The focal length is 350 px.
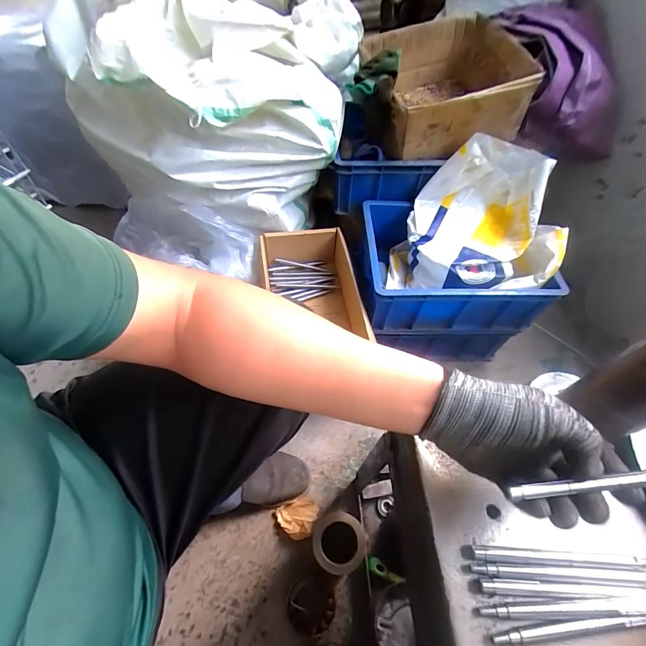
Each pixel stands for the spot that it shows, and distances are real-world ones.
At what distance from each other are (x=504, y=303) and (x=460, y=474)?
1.605 ft

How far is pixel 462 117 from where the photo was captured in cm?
69.8

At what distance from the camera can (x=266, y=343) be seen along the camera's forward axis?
30.6 cm

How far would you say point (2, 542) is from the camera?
214mm

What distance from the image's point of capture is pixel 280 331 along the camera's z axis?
0.310 meters

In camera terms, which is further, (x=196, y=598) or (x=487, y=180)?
(x=487, y=180)

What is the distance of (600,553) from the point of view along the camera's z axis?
0.323 metres

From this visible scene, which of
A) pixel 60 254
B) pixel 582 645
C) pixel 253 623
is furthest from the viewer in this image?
pixel 253 623

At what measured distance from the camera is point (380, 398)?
304 millimetres

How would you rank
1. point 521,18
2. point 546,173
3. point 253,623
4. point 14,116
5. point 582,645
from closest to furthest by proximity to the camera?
point 582,645 < point 253,623 < point 546,173 < point 521,18 < point 14,116

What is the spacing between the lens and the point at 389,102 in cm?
68.9

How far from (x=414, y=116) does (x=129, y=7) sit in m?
0.535

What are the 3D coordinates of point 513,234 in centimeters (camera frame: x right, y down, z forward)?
(41.8, -19.4, 77.9)

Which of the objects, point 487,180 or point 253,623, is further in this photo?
point 487,180

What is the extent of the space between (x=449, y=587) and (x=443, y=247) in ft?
2.454

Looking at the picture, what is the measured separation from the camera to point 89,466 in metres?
0.321

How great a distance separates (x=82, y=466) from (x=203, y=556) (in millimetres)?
476

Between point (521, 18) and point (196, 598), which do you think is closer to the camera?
point (196, 598)

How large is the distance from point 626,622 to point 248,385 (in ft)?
1.223

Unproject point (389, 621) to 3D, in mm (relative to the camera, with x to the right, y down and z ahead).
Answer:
(115, 519, 617)

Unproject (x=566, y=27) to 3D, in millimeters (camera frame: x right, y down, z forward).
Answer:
(577, -699, 839)

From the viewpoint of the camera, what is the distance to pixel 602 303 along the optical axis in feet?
3.227

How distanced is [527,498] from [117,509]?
0.351 m
